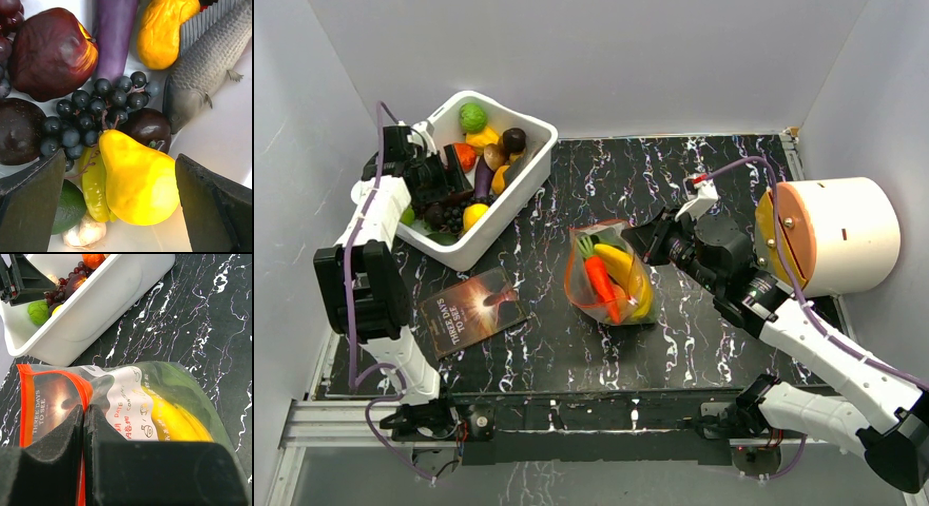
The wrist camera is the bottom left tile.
From the viewpoint of this photo, point (239, 414) is 0.352 m away.
The camera is separated from point (32, 374) by 0.182 m.
Taking depth into account, point (228, 386) and point (164, 289) are 0.259 m apart.
The camera sees point (141, 301) at a depth of 0.529 m.
